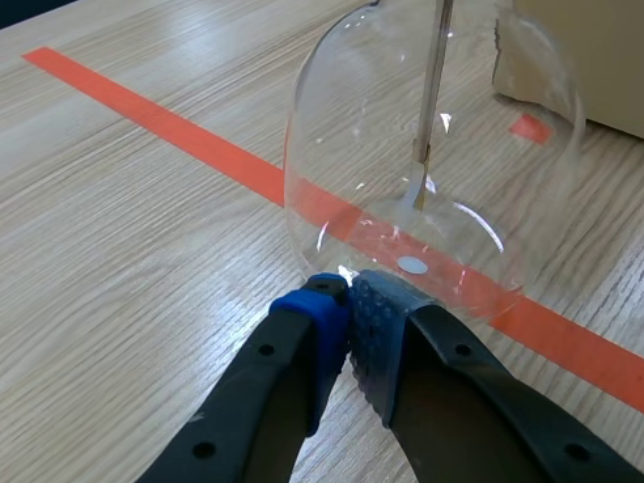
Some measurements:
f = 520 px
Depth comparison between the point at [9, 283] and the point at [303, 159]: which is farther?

point at [9, 283]

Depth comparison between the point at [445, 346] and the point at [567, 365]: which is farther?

point at [567, 365]

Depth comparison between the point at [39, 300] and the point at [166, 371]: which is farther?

point at [39, 300]

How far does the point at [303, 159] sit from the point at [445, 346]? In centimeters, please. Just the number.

7.4

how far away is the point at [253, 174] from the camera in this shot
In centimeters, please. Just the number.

25.3

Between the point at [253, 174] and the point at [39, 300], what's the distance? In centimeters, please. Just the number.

11.0

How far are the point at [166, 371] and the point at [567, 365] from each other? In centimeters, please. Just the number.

13.6

